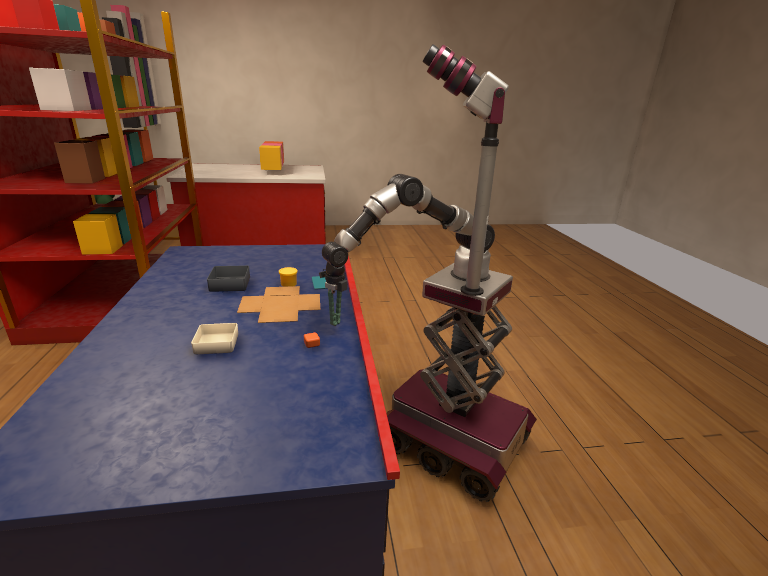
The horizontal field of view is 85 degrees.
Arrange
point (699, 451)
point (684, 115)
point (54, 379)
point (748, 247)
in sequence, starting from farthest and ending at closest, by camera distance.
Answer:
point (684, 115) > point (748, 247) > point (699, 451) > point (54, 379)

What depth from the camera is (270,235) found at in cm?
436.1

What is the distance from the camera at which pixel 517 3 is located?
501.8cm

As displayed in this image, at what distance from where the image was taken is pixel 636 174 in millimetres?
6010

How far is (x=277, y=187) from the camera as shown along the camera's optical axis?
13.692 ft

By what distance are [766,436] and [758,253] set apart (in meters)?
2.99

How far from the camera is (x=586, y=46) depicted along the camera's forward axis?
17.524 ft

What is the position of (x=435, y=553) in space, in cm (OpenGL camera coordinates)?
(20.2, -104.3, -164.6)

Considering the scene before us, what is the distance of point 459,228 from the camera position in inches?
63.92

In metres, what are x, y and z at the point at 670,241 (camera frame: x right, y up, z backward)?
(3.738, 0.607, -5.470)

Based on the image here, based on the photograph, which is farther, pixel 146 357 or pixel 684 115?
pixel 684 115

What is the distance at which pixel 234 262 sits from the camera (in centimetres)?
218.7

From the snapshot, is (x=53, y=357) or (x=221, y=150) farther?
(x=221, y=150)

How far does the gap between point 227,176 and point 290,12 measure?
6.974ft

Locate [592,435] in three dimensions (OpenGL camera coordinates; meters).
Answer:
(1.130, -0.800, -2.273)

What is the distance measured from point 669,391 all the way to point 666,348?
1.977ft

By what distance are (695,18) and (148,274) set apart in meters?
6.54

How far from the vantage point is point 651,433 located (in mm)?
2304

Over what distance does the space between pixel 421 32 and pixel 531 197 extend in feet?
8.70

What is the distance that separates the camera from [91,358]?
1367 millimetres

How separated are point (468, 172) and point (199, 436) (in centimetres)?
535.2

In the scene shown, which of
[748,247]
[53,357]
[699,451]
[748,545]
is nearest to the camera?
[748,545]
